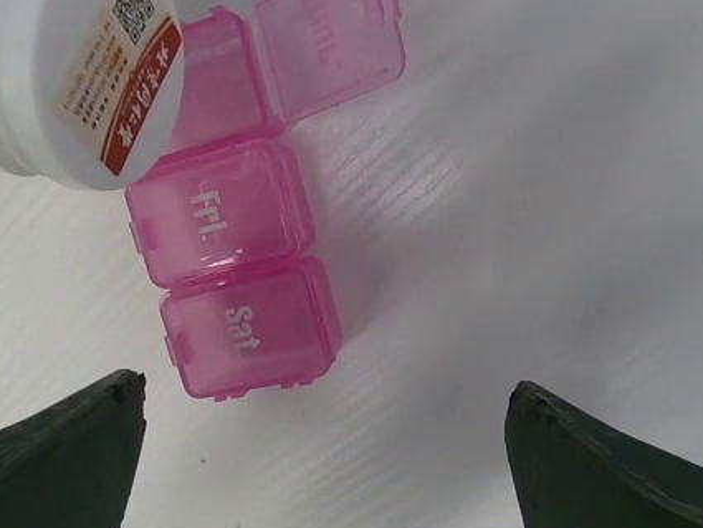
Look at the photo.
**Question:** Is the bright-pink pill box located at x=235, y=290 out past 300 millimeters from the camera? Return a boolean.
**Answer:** False

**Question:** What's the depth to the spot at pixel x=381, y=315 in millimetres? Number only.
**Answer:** 168

